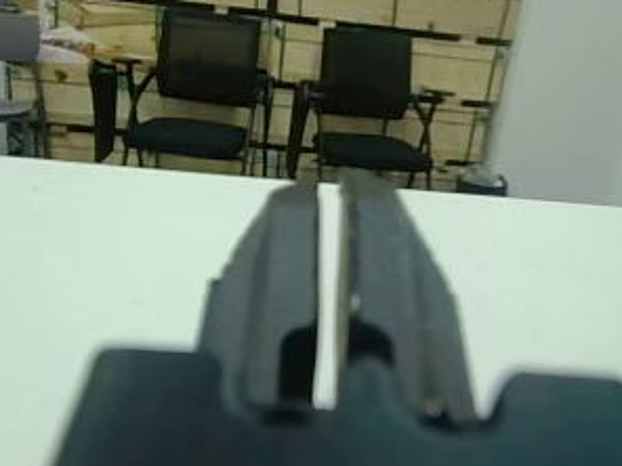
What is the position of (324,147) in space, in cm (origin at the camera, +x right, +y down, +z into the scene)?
(5.4, -33.2, 242.5)

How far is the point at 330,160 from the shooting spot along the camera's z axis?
7.849 ft

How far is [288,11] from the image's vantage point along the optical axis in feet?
8.74

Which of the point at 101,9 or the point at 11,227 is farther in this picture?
the point at 101,9

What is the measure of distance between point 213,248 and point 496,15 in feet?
8.17

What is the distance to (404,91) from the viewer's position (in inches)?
100.97

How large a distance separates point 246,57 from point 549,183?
137.1 centimetres

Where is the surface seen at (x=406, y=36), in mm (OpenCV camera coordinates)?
(389, -798, 2530)

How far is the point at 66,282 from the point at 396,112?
229.6cm

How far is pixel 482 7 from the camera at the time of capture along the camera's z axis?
2.62 m

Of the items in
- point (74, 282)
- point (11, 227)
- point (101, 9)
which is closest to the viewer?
point (74, 282)

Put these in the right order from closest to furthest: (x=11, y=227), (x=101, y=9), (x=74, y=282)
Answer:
(x=74, y=282) → (x=11, y=227) → (x=101, y=9)

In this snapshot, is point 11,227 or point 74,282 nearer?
point 74,282

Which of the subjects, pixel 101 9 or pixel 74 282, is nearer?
pixel 74 282

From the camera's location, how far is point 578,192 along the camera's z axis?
2615 millimetres

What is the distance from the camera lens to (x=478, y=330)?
1.316 feet

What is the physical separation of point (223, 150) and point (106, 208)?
1821 millimetres

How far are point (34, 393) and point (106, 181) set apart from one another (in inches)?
13.83

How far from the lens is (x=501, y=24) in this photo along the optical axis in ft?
8.65

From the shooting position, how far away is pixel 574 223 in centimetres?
66.2

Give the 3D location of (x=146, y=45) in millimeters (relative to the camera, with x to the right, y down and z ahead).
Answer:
(-725, -828, 2760)

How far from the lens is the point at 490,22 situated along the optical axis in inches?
103.71

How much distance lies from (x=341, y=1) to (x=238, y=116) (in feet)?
2.14
